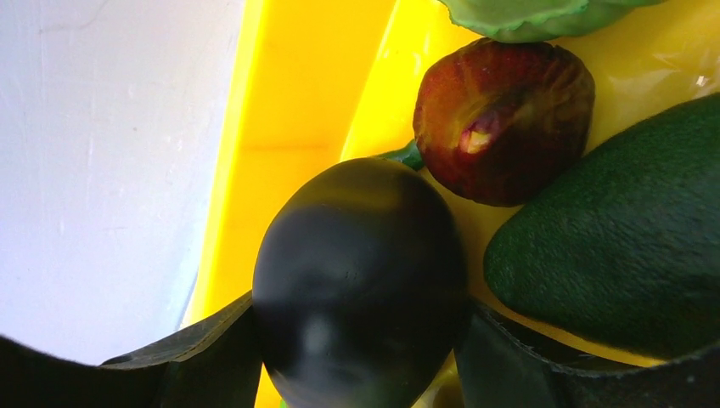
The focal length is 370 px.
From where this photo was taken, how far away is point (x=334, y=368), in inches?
3.9 inches
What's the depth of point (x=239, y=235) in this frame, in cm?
17.6 centimeters
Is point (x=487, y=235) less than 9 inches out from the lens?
yes
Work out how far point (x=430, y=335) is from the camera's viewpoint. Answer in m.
0.106 meters
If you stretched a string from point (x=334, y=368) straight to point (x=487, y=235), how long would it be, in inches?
2.9 inches
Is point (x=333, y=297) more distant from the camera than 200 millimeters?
no
